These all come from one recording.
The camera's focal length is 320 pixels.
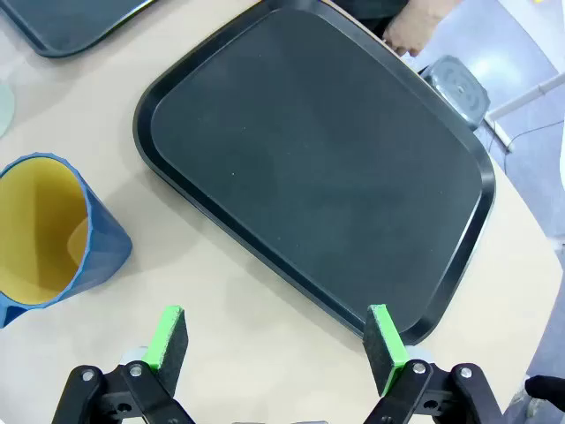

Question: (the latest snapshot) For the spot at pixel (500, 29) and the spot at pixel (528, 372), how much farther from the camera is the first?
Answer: 42.7cm

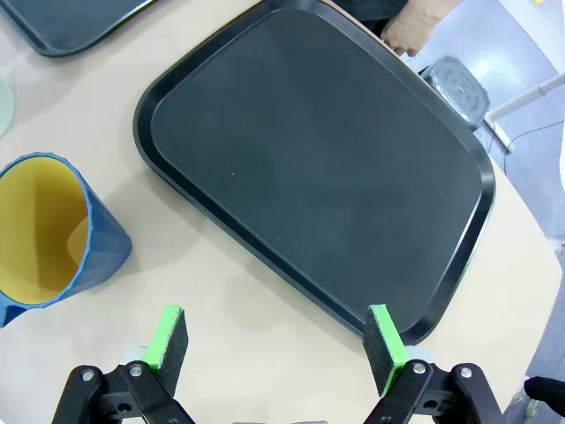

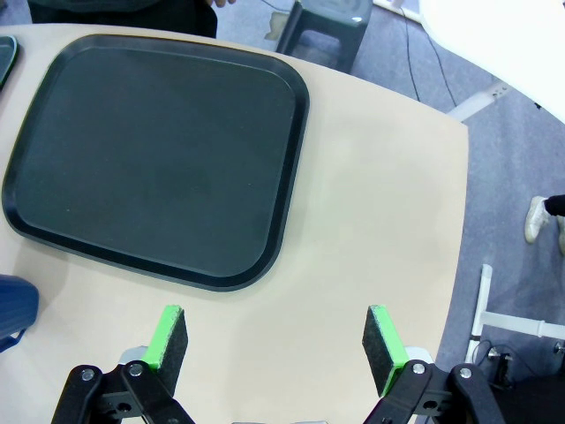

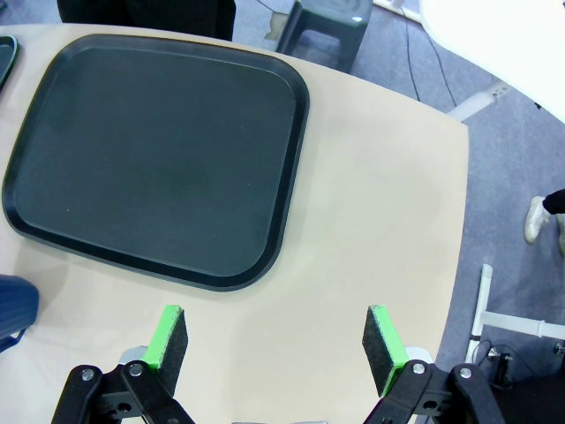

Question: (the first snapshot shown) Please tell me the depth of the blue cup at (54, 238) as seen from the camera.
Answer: 20.0cm

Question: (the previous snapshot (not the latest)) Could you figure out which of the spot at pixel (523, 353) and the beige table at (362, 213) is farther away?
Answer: The spot at pixel (523, 353)

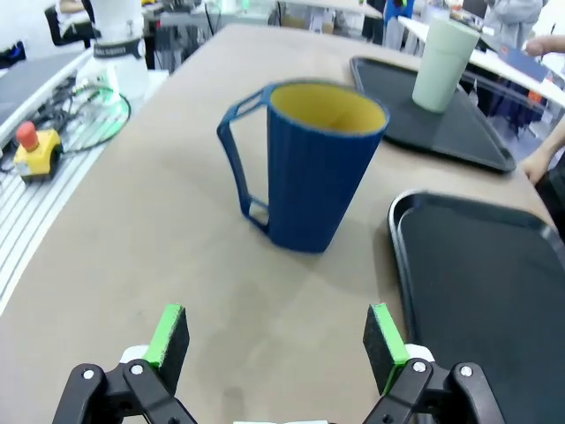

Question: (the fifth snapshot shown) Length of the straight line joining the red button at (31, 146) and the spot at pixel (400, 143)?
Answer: 59.1cm

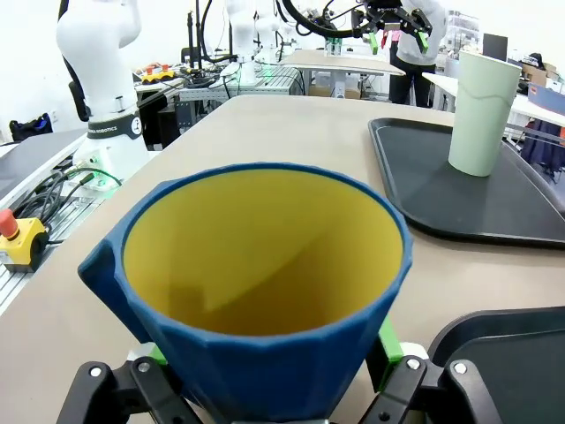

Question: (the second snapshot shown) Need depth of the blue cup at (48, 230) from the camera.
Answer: 18.9cm

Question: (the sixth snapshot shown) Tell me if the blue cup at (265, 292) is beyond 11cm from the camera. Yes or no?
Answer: Yes

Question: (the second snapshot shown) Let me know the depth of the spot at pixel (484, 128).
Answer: 151.5cm

